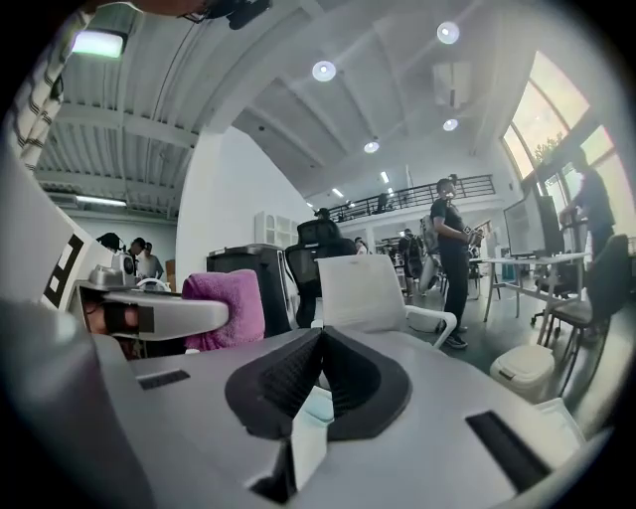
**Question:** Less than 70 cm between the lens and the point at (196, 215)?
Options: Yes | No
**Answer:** No

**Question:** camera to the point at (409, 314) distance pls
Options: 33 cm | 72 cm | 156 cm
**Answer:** 72 cm

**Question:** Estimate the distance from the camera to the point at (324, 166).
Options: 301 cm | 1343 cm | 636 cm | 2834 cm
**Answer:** 636 cm

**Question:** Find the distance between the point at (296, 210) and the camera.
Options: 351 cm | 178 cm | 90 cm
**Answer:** 351 cm

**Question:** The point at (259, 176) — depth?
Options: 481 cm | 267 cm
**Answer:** 267 cm

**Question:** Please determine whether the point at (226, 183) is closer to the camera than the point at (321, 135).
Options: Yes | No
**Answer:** Yes

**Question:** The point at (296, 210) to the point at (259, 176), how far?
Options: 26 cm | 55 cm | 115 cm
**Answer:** 115 cm

